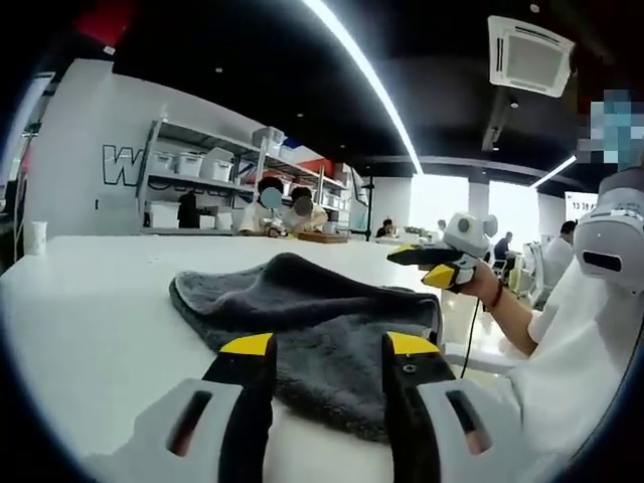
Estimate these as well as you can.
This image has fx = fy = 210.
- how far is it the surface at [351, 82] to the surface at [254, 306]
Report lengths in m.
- 3.10 m
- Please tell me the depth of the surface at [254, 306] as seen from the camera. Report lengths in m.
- 0.20 m
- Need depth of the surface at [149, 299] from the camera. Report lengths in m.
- 0.21 m
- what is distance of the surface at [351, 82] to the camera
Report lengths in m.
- 2.29 m
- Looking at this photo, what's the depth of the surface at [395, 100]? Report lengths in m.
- 2.66 m
